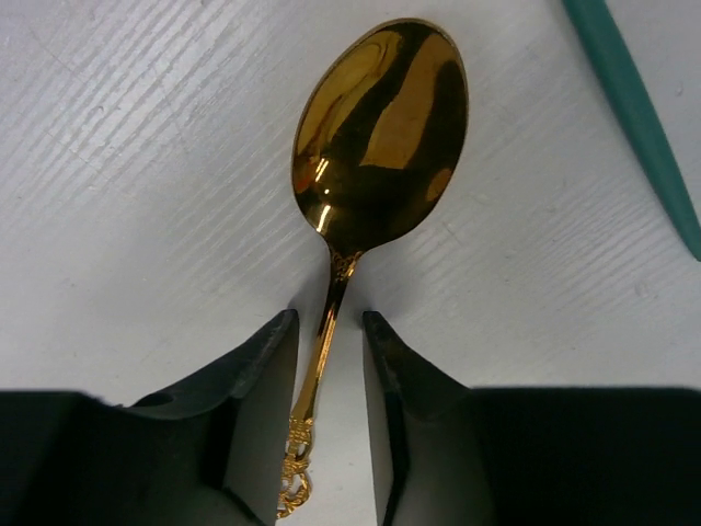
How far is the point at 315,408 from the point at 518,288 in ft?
0.286

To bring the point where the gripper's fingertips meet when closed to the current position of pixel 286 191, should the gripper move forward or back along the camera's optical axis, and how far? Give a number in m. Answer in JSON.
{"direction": "back", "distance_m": 0.025}

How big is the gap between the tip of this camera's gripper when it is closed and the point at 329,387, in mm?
30

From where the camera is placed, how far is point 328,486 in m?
0.190

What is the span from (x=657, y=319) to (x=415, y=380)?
0.374ft

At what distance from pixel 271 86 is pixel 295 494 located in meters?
0.169

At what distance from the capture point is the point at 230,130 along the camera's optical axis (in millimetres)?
116

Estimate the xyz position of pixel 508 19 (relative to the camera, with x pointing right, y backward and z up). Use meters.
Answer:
(0.040, -0.104, 0.061)

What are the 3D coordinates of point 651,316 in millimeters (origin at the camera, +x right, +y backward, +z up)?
(105, -146, -16)

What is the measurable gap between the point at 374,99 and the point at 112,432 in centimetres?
9.1

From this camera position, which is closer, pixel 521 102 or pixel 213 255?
pixel 521 102

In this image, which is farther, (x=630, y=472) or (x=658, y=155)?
(x=658, y=155)

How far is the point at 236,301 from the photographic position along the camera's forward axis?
0.468ft

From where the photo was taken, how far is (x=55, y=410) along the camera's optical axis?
0.108 ft

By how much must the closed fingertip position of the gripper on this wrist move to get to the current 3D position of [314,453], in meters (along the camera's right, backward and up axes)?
(-0.008, -0.030, -0.060)

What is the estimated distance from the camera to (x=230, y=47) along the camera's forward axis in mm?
107

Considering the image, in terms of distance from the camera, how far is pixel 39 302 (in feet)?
0.469

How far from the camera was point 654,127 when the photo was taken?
4.53 inches

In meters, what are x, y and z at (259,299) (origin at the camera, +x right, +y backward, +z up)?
(-0.029, -0.143, -0.010)

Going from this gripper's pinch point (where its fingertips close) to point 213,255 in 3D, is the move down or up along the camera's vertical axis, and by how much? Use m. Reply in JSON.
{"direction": "up", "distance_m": 0.021}

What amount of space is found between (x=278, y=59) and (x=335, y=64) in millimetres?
15

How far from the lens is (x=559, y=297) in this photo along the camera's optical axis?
0.143 meters

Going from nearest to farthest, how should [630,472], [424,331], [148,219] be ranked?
1. [630,472]
2. [148,219]
3. [424,331]

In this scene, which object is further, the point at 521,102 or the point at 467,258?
the point at 467,258

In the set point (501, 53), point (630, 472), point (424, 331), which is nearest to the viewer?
point (630, 472)

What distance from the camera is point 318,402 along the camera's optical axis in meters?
0.165

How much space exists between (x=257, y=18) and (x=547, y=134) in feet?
0.268
